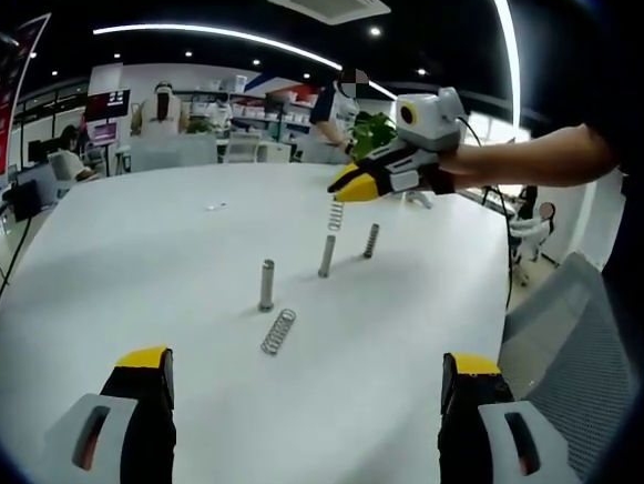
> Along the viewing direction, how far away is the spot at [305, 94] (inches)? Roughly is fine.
~187in
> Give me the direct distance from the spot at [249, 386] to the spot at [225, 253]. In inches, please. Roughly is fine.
~8in
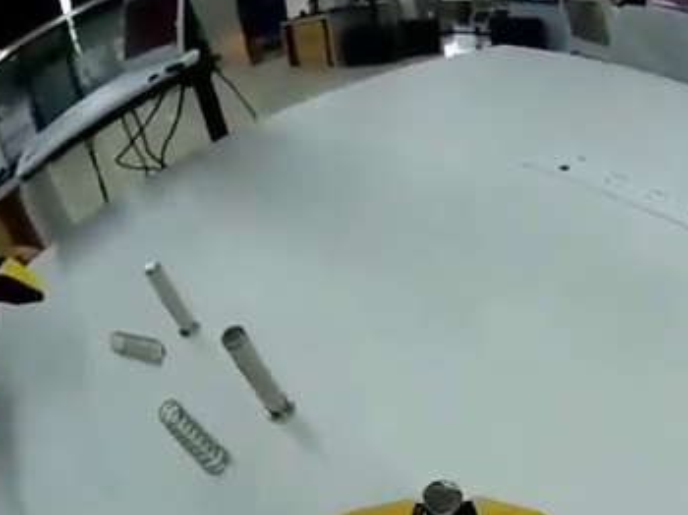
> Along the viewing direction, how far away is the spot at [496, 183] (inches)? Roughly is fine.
~14in
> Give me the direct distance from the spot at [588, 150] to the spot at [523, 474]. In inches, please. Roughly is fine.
~14in
